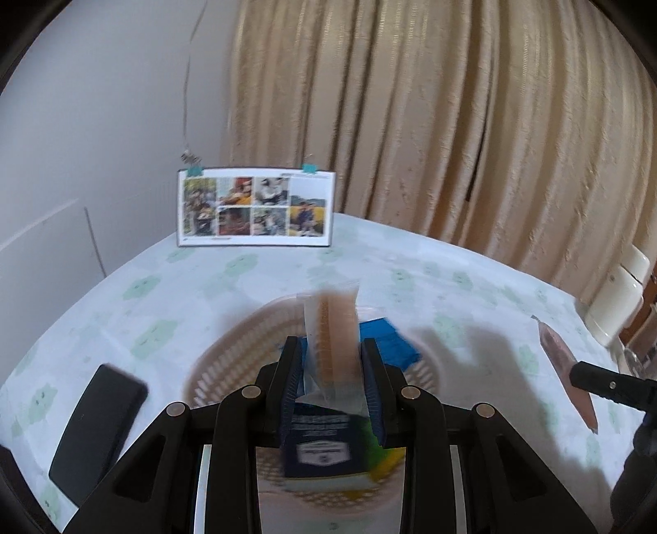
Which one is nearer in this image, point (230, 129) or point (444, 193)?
point (444, 193)

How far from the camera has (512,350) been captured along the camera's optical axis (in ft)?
0.978

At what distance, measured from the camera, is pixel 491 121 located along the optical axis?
638mm

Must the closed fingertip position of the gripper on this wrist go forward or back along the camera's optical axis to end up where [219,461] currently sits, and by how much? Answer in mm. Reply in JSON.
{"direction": "back", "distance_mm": 82}

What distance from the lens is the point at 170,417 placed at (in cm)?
6.2

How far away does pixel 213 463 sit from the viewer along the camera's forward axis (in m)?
0.047

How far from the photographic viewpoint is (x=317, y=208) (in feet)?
1.463

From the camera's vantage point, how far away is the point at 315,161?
892 millimetres

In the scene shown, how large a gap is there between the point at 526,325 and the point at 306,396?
0.434 m

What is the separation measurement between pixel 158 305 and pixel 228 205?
21.5 cm

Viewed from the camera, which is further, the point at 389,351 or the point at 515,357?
the point at 515,357

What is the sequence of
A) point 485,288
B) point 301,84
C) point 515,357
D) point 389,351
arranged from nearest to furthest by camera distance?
point 389,351 → point 515,357 → point 485,288 → point 301,84

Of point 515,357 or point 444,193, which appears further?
point 444,193

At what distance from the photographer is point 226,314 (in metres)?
0.294

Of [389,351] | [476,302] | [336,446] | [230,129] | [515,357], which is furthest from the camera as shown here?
[230,129]

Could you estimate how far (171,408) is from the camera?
66mm

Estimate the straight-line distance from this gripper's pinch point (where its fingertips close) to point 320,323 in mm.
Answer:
12

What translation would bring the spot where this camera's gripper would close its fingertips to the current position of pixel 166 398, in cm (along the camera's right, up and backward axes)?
(-15.5, -8.0, -5.5)

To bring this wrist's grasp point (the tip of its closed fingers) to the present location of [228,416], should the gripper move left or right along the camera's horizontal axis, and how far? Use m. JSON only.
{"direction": "left", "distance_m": 0.032}

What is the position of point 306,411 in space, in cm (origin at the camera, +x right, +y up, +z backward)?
(-1.5, -8.6, -14.6)

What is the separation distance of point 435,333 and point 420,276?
0.468ft

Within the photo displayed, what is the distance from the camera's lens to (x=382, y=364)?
0.312 feet

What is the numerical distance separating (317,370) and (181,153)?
1.044 m

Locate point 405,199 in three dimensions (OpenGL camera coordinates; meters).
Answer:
(0.301, 0.309, -0.929)

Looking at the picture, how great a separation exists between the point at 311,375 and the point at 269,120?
42.56 inches

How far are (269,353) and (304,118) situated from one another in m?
0.896

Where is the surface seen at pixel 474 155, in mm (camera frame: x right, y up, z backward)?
(504, 425, -693)
